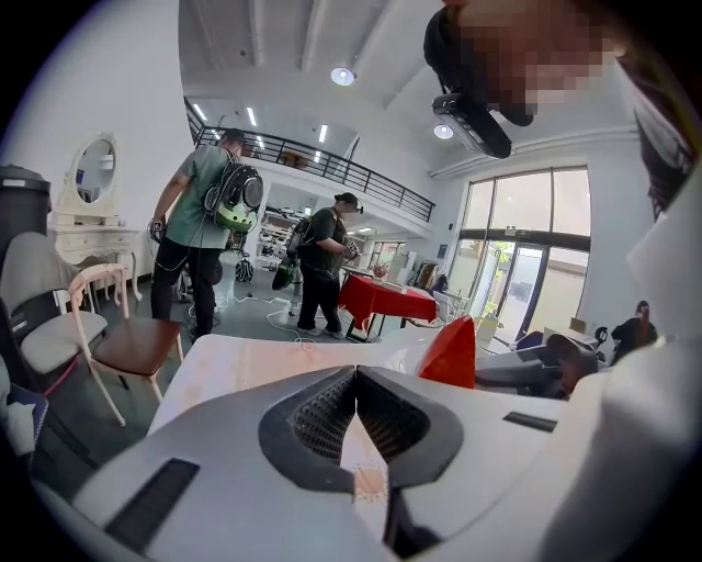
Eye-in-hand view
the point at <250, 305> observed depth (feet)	6.5
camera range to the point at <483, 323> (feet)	3.2
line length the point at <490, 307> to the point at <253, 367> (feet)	16.3
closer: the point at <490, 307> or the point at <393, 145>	point at <490, 307>
